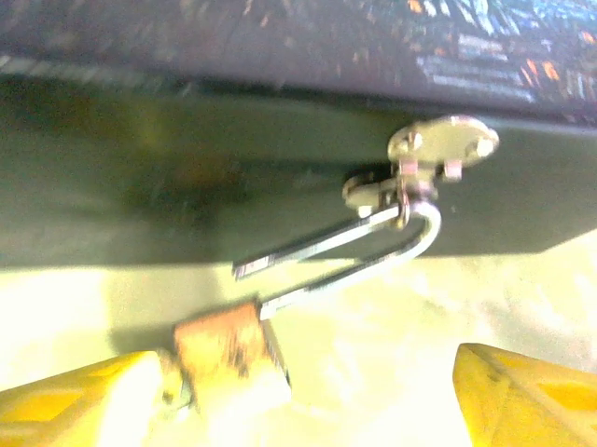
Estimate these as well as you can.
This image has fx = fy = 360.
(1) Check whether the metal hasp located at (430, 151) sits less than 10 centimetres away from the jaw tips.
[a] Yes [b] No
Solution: a
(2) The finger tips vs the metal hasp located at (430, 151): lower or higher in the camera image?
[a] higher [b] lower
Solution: b
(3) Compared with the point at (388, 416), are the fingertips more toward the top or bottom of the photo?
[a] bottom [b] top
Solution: b
